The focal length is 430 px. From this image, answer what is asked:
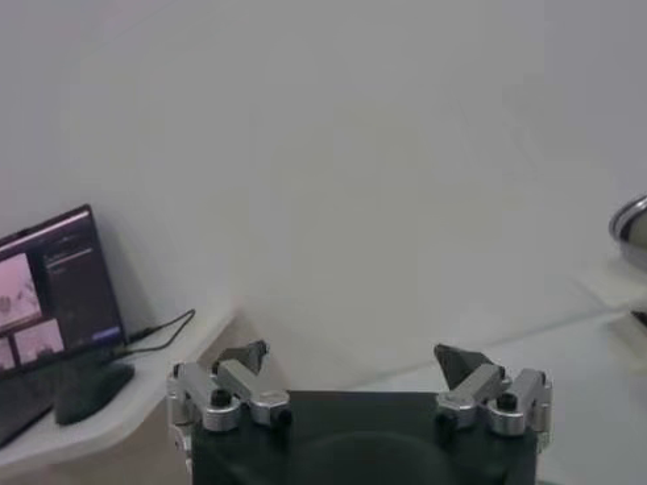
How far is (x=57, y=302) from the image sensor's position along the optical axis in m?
0.755

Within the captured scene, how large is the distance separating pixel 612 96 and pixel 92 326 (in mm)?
882

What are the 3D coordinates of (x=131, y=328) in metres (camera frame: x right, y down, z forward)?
(-0.348, 0.156, 0.792)

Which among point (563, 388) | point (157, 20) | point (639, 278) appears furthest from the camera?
point (157, 20)

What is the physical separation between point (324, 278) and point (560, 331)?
1.231 ft

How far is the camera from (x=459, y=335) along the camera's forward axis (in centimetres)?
69.9

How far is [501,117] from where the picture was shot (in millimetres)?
623

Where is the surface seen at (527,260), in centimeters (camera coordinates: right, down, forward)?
(31.6, 2.7, 65.9)

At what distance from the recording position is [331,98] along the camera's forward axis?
25.74 inches

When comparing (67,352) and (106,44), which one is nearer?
(106,44)

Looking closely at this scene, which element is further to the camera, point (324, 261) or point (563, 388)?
point (324, 261)

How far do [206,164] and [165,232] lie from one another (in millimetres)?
140

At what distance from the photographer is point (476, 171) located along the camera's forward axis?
64.4 cm

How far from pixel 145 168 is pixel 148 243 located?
12.8cm

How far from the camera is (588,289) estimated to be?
35.2 cm

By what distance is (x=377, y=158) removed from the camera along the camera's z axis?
66.2cm

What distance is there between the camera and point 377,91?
642 mm

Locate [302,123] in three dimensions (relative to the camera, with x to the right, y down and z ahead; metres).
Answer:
(-0.032, -0.183, 0.668)

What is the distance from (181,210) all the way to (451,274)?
1.492ft

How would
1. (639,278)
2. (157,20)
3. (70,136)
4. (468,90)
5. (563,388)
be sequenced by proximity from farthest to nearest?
(70,136) > (157,20) > (468,90) > (563,388) > (639,278)

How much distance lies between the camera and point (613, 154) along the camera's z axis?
61.1 centimetres

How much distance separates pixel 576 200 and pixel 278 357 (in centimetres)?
54.0

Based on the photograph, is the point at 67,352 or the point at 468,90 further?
the point at 67,352
